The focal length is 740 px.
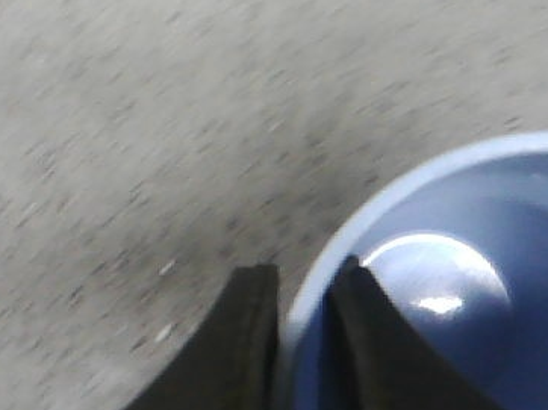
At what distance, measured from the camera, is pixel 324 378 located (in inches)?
4.67

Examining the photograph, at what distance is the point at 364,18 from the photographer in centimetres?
28.4

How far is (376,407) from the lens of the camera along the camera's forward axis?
0.258ft

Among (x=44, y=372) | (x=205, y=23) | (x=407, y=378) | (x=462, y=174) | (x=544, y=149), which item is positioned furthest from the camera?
(x=205, y=23)

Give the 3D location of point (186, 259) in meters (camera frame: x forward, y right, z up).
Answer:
(0.269, -0.031, -0.019)

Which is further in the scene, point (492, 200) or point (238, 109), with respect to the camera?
point (238, 109)

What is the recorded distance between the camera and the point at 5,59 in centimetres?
27.8

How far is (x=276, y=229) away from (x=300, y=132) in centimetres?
3.8

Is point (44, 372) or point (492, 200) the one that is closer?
point (492, 200)

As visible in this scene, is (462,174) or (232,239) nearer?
(462,174)

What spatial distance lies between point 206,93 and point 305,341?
18.1 centimetres

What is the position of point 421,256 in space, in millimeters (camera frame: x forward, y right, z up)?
(190, 38, -13)

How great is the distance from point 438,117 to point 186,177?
0.097m

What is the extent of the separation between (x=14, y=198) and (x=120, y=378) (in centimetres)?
7.4

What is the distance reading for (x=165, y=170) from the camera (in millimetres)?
273

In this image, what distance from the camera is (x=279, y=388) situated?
0.348 feet

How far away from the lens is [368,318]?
0.330 feet

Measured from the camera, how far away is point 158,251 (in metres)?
0.269

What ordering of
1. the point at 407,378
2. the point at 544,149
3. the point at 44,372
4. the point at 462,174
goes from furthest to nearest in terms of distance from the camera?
the point at 44,372
the point at 462,174
the point at 544,149
the point at 407,378

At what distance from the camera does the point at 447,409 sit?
78mm

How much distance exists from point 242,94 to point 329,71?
34mm

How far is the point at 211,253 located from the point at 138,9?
0.098 metres

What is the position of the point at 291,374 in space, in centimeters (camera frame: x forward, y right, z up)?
(10.8, 0.3, -2.4)
